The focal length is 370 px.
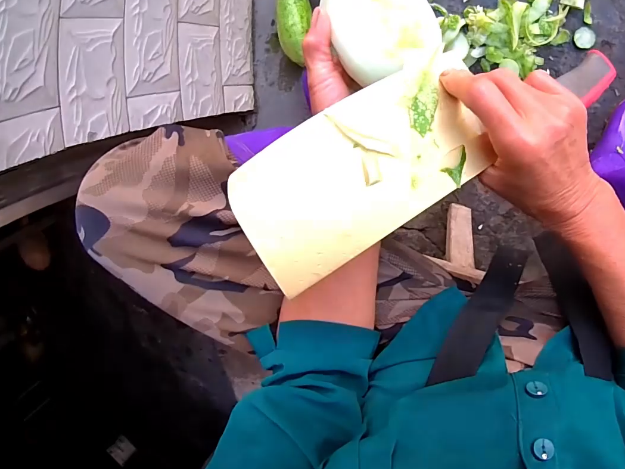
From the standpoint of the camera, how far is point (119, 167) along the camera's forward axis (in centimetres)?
27.1

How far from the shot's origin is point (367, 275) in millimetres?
283

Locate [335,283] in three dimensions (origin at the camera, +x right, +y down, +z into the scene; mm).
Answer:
(17, 37, 276)

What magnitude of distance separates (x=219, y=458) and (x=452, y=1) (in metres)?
0.61

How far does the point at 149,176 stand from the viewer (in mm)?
279

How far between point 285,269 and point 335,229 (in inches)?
1.44

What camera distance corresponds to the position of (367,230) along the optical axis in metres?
0.21

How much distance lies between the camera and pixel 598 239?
184 millimetres

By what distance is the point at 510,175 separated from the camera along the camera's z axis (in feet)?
0.63

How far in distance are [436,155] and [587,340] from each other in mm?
191

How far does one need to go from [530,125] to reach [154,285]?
302mm

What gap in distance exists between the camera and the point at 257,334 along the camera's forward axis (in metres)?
0.31

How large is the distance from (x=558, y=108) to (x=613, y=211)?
86mm

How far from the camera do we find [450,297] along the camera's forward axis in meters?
0.28

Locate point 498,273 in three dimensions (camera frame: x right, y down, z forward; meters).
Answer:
(0.157, 0.035, 0.284)

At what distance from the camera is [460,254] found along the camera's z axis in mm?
445

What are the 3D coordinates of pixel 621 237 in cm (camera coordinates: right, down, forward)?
(20.0, 0.5, 17.9)

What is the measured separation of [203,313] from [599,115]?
0.56 meters
